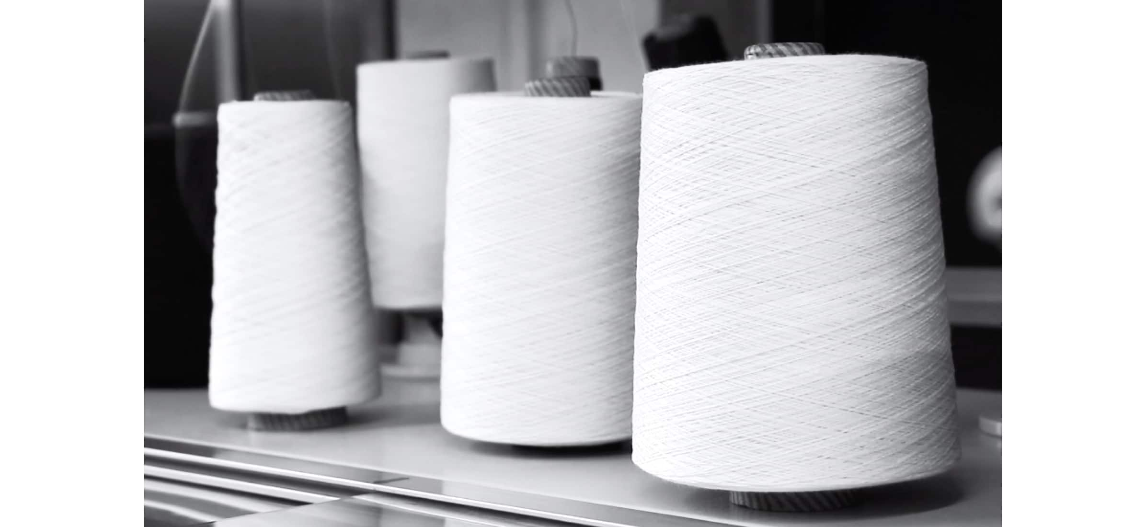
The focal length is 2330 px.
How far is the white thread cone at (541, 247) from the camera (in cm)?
96.8
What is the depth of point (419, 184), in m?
1.182
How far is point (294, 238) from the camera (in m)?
1.064
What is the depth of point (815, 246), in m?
0.841
